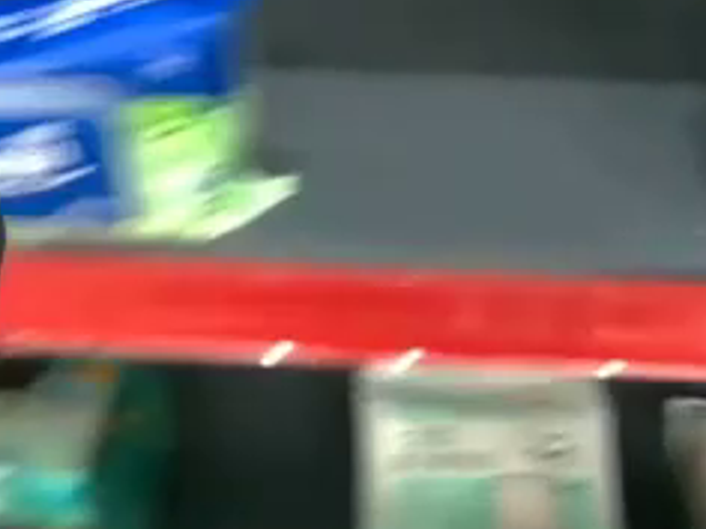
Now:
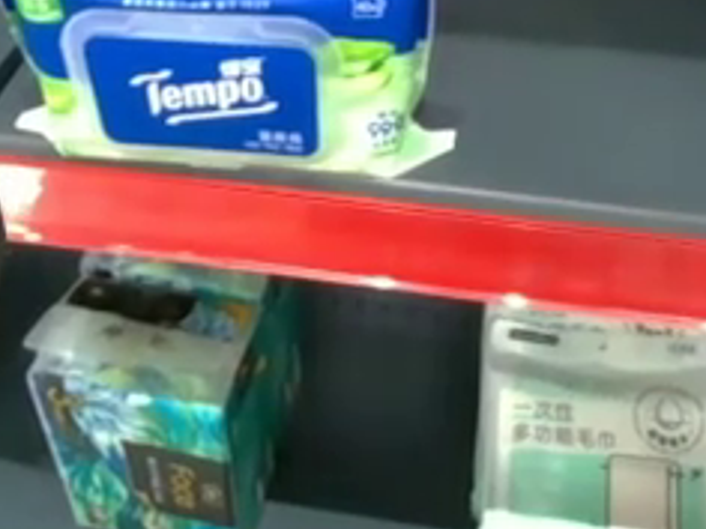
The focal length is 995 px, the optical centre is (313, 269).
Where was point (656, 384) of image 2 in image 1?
[534, 399]
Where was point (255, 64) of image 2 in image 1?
[65, 126]
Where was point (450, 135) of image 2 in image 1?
[286, 184]
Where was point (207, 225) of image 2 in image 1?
[27, 304]
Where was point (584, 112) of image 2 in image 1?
[424, 146]
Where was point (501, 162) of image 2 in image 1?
[339, 210]
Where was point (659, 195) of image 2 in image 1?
[504, 233]
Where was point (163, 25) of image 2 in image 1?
out of view
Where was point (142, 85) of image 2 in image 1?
out of view
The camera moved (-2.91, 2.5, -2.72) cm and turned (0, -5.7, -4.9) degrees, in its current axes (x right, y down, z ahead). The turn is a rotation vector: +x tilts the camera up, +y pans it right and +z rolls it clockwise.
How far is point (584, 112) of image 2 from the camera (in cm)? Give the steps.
Match in image 1: (424, 146)
Lens distortion: small
With the camera's turn undone = (424, 146) rotated by (0, 5.7, 4.9) degrees = (536, 158)
Shift in x = 536 - 584 = -48 px
Pixels from centre = 536 - 313 = 223 px
Depth = (focal length * move right - pixels from centre * move ahead) / shift = (995 * (-2.91) - 223 * (-2.72)) / (-48) = (-2895.45 - (-606.56)) / (-48) = -2288.89 / (-48) = 47.7 cm
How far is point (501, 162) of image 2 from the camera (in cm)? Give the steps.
Match in image 1: (339, 210)
Lens distortion: small
With the camera's turn undone = (339, 210) rotated by (0, 5.7, 4.9) degrees = (444, 216)
Shift in x = 444 - 501 = -57 px
Pixels from centre = 444 - 313 = 131 px
Depth = (focal length * move right - pixels from centre * move ahead) / shift = (995 * (-2.91) - 131 * (-2.72)) / (-57) = (-2895.45 - (-356.32)) / (-57) = -2539.13 / (-57) = 44.5 cm
